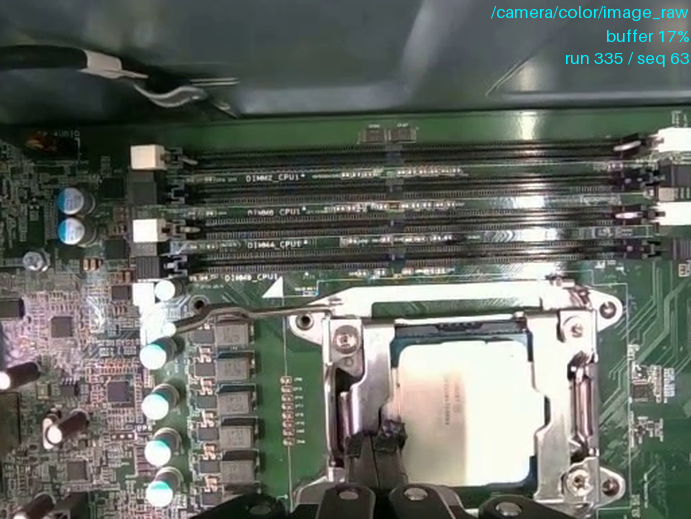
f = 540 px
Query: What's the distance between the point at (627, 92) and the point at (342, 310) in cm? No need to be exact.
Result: approximately 11cm
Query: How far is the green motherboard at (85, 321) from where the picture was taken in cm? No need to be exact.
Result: approximately 17cm
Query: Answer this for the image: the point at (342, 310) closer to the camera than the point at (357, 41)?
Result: no
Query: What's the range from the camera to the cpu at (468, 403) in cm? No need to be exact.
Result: approximately 16cm
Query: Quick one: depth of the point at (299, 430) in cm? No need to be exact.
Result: approximately 17cm
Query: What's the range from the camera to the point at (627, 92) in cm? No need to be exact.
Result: approximately 16cm
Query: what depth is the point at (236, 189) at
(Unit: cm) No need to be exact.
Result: approximately 16cm
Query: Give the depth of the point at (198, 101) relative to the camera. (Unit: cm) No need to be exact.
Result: approximately 15cm
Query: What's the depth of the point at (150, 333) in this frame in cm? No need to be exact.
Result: approximately 17cm
